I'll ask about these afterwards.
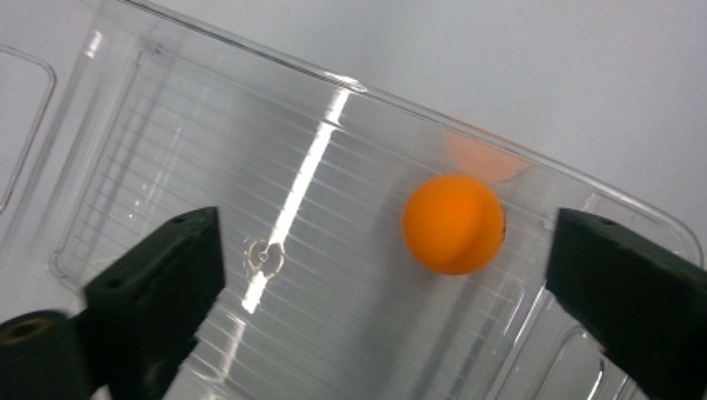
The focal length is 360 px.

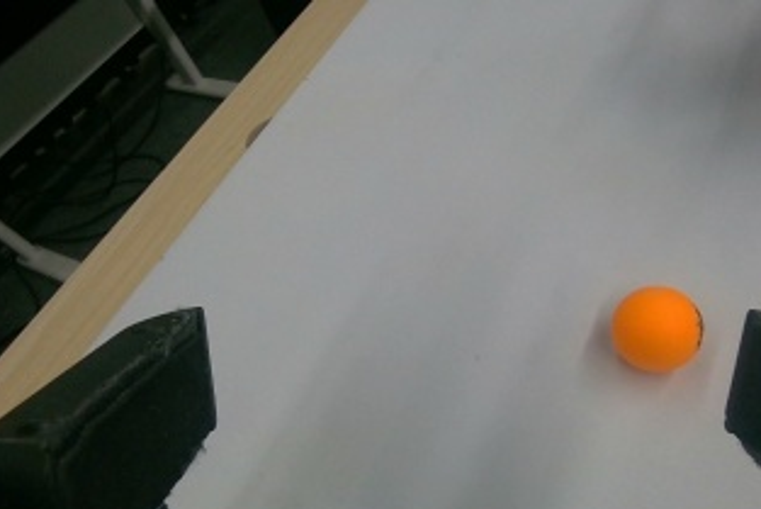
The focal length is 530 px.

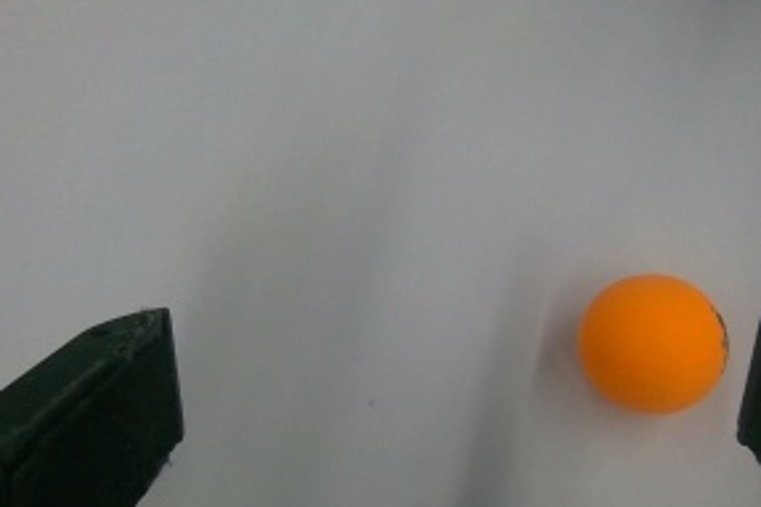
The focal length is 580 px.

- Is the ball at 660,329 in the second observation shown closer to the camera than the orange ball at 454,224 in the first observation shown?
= no
